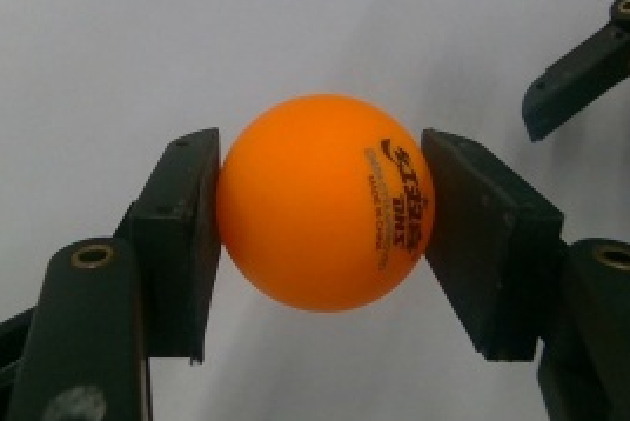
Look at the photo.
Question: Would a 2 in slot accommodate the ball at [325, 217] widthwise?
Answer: Yes

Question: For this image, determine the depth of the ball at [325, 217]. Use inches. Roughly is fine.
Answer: 3 in

